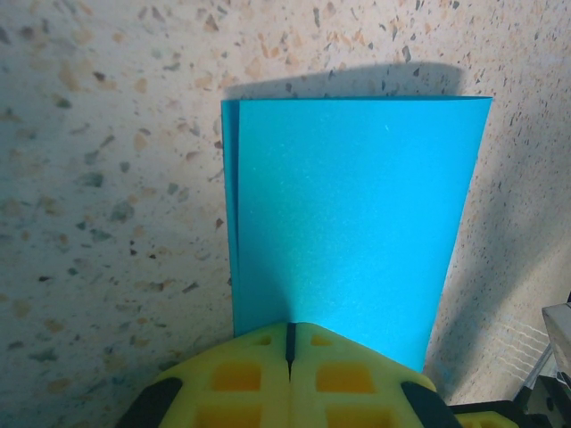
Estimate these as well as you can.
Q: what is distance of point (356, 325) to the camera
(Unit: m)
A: It's about 0.109 m away.
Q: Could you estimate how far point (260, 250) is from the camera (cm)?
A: Maybe 7.7 cm.
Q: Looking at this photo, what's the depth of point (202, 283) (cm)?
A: The depth is 7.2 cm.
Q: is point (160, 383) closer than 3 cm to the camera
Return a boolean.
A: false
